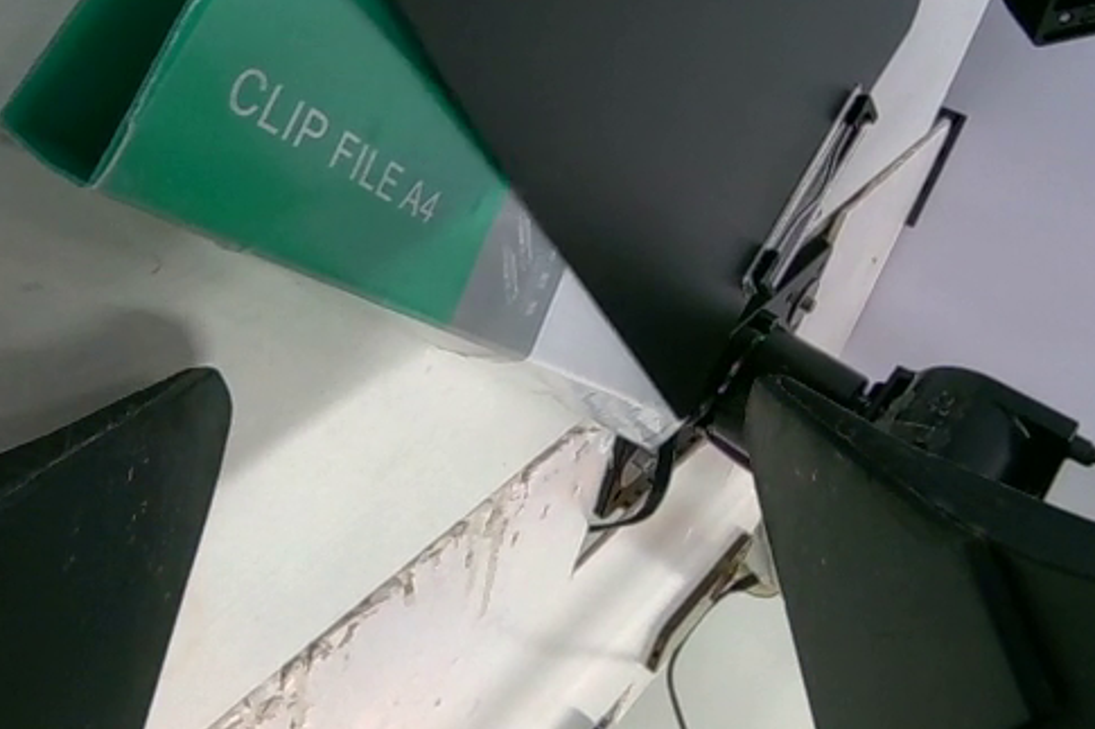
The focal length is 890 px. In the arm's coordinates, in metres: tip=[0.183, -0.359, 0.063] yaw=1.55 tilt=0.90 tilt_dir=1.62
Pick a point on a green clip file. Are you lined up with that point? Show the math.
Green clip file: pixel (328, 147)
Going straight down, the gripper lands at: (393, 326)
Offset right in the image: about -0.005 m
Offset up in the image: about 0.043 m
Image right, in the arm's axes = (cos(yaw), sin(yaw)) = (cos(1.55), sin(1.55)) = (0.021, 1.000)
Image up, in the arm's axes = (-sin(yaw), cos(yaw)) = (-1.000, 0.021)
Move = offset right * image right + offset up * image up = -0.005 * (0.021, 1.000) + 0.043 * (-1.000, 0.021) = (-0.043, -0.004) m
New position = tip + move = (0.183, -0.359) + (-0.043, -0.004) = (0.140, -0.363) m
Distance to move = sqrt((-0.043)^2 + (-0.004)^2) = 0.043 m
Lined up (within 0.02 m)? 0.043 >= 0.02, so no
